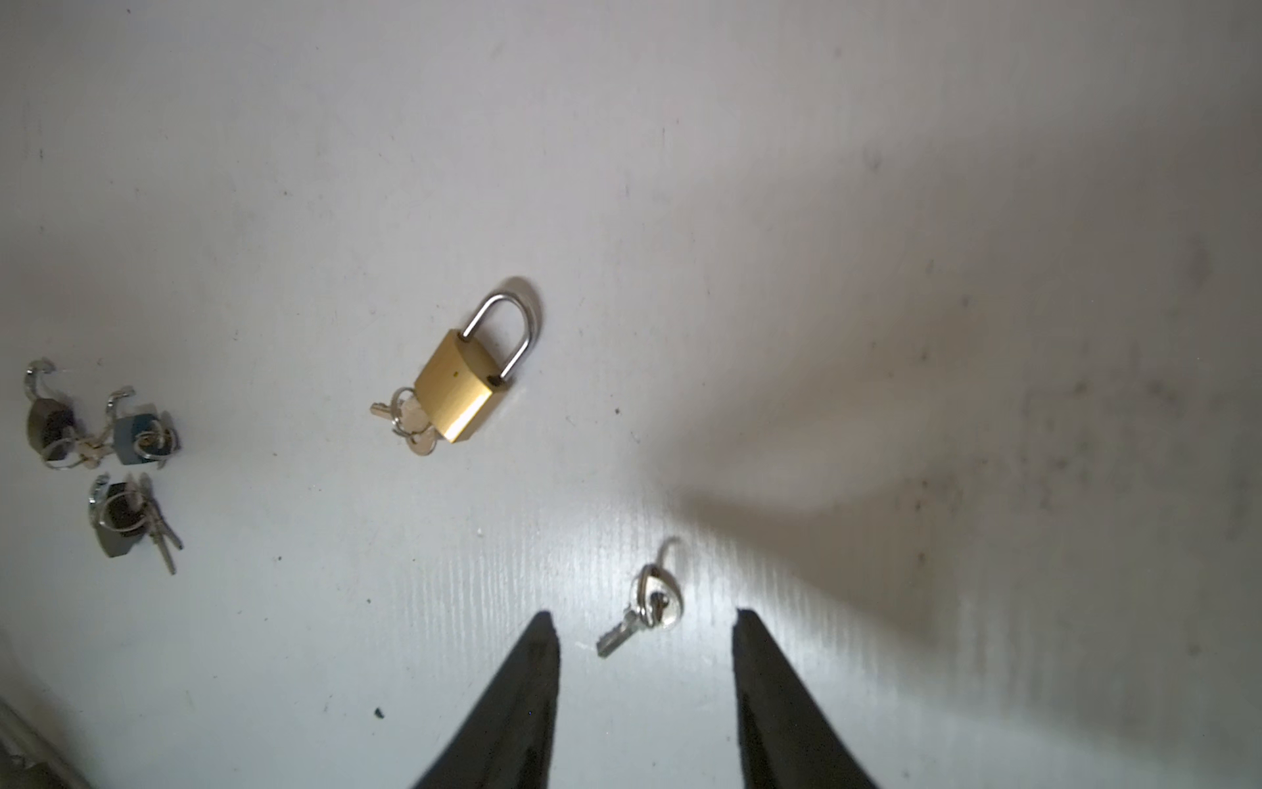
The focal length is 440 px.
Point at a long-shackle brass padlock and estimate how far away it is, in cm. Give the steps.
Position in the image: (462, 382)
Edges: (443, 339), (506, 385)
Size in the image = √((506 − 443)² + (385 − 339)²) = 78 px
Physical size ≈ 2.3 cm
Depth = focal length × physical size ÷ size in the image = 440 × 2.3 ÷ 78 = 13.0 cm
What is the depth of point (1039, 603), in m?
0.090
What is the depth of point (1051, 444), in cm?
8.7
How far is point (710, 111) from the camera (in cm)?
10.6
